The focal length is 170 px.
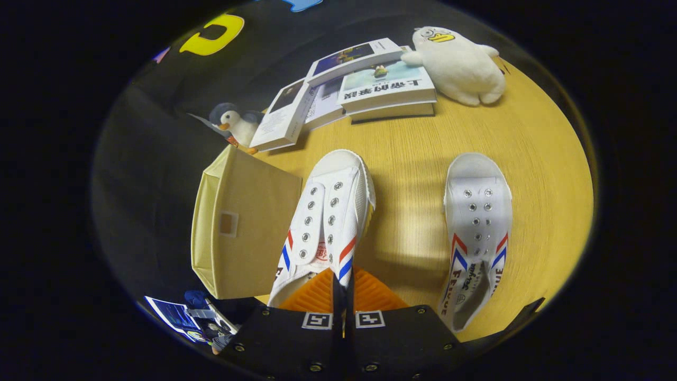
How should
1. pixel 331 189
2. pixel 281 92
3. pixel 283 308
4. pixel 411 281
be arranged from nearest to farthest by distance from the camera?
pixel 283 308, pixel 331 189, pixel 411 281, pixel 281 92

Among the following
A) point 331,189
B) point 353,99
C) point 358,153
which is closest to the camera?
point 331,189

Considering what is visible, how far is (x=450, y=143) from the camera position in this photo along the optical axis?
22.7 cm

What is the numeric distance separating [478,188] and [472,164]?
0.036 metres

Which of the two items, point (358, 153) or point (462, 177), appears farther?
point (358, 153)

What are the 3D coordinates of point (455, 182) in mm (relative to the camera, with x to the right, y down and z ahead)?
(132, -20, 176)

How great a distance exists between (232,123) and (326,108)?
1.005 ft

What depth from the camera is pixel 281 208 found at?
1.008 feet

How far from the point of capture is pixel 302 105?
367mm

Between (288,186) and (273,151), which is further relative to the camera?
(273,151)

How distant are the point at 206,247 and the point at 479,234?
504 mm

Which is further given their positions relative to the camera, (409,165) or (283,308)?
(409,165)

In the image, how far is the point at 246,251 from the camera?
22.6cm

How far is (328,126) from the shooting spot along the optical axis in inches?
15.07

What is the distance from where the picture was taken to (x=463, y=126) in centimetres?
21.9

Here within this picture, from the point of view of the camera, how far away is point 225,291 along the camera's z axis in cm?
17.2

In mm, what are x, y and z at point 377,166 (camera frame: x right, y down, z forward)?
(56, -60, 286)

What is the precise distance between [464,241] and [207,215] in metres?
0.490

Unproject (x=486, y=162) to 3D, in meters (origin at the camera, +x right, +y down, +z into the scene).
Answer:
(0.174, -0.049, 0.155)

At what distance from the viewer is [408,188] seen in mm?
248

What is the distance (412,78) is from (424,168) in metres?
0.180

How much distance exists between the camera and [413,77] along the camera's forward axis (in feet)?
0.672

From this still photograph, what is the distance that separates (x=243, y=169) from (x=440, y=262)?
13.03 inches
